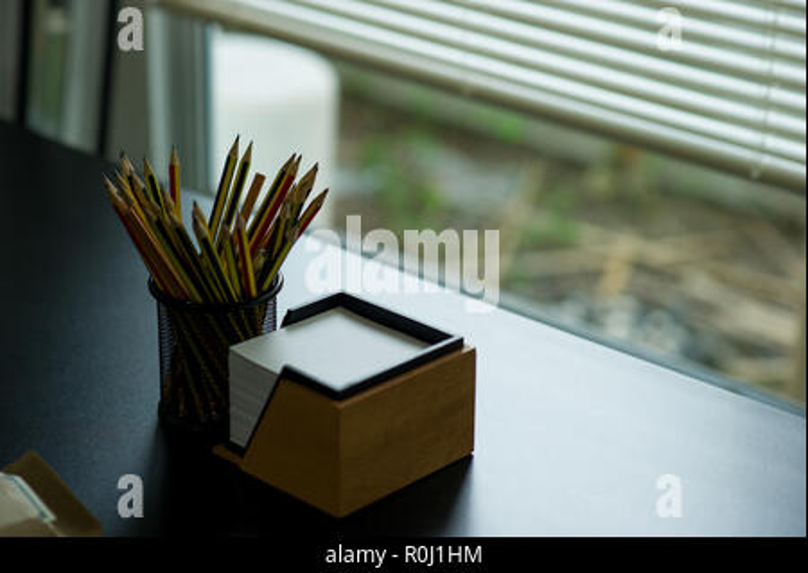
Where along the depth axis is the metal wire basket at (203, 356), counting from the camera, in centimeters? 111.7
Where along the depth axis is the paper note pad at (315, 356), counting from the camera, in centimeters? 107.9
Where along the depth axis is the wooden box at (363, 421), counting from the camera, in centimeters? 103.5
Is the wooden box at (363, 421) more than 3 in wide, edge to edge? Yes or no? yes
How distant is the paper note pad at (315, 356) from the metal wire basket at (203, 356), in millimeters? 80
